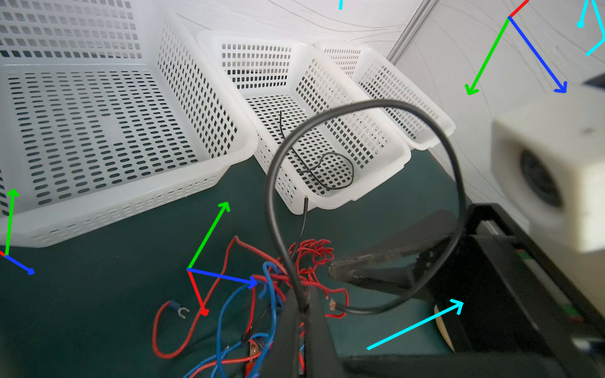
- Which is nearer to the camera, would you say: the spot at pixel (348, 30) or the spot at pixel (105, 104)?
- The spot at pixel (105, 104).
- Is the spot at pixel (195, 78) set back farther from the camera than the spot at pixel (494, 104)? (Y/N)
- N.
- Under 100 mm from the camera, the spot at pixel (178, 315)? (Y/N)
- N.
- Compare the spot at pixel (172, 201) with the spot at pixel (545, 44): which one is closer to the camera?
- The spot at pixel (172, 201).
